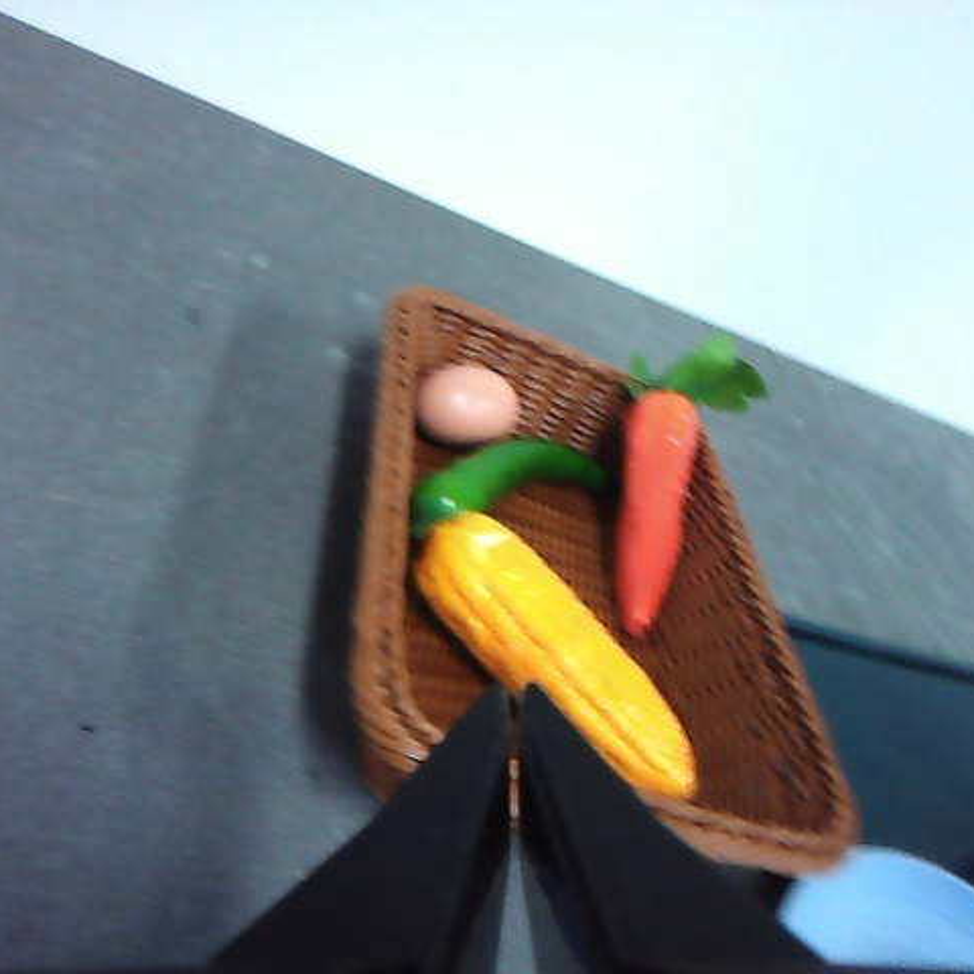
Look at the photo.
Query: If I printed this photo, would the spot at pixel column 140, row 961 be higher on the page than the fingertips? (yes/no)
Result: no
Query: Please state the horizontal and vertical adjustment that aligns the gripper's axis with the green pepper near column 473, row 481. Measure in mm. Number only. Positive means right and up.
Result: -19, -73
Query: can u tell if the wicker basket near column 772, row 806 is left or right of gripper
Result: right
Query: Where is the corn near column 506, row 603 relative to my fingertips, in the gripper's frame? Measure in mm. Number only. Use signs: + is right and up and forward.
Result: -4, -93, 209
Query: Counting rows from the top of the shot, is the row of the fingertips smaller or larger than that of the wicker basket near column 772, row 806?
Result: smaller
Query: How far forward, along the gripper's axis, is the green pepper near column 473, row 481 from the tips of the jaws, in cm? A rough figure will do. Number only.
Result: 29
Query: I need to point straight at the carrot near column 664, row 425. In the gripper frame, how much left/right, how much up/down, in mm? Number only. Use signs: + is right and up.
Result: 78, -68
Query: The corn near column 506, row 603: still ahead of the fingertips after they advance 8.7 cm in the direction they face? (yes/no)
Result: yes
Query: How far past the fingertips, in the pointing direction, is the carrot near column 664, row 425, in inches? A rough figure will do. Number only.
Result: 14
